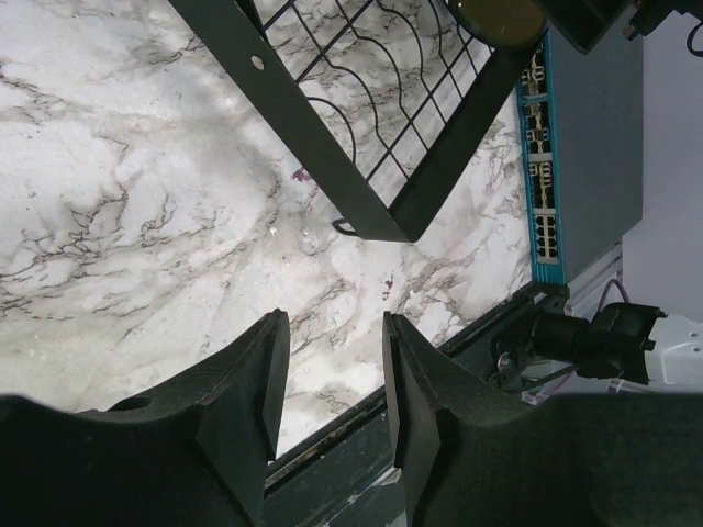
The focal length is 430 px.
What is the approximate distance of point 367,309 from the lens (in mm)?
388

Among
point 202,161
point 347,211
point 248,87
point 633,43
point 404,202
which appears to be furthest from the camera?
point 633,43

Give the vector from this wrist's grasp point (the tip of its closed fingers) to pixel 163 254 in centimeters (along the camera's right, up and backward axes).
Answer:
(-11.3, 2.8, -11.9)

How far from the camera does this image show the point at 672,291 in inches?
28.77

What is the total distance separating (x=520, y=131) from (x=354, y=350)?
341mm

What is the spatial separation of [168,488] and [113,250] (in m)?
0.23

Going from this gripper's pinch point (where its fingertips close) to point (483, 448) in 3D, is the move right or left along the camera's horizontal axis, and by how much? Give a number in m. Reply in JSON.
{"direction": "right", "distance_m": 0.020}

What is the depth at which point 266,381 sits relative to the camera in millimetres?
105

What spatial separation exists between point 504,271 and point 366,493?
301mm

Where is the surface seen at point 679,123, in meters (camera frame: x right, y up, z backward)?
(0.491, 0.220, -0.645)

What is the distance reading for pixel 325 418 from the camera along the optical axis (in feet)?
1.21

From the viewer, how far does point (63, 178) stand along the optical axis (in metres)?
0.23

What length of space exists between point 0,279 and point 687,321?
0.60 meters

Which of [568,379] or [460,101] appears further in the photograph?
[568,379]

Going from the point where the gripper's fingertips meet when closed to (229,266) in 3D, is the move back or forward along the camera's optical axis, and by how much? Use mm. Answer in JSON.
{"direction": "forward", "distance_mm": 148}

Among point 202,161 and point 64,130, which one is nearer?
point 64,130

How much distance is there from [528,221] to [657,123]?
316 millimetres

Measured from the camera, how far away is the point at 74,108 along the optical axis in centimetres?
22.9

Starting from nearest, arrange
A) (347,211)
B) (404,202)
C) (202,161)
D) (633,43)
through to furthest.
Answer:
1. (202,161)
2. (347,211)
3. (404,202)
4. (633,43)

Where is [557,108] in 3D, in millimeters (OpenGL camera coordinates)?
(229, 182, -484)

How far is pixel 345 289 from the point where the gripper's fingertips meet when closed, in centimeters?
21.9

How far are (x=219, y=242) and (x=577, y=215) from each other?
46.2 cm

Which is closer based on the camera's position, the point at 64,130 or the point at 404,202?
the point at 64,130

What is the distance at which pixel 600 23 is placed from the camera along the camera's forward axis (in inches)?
10.81

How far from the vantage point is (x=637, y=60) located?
2.055ft

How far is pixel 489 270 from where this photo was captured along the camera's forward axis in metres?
0.51

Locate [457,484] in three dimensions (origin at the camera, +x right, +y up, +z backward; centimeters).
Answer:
(1.3, -2.8, -5.6)
